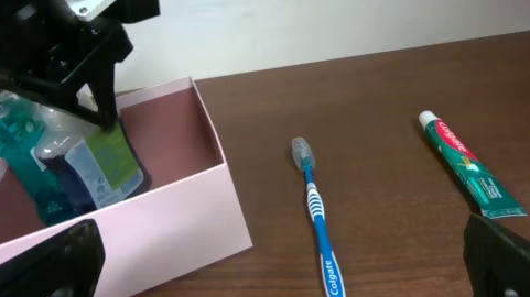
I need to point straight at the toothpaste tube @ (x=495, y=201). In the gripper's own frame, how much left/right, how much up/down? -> 18 cm right, 12 cm down
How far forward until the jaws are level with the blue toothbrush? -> Approx. 24 cm
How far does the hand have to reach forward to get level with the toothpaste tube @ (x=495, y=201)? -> Approx. 16 cm
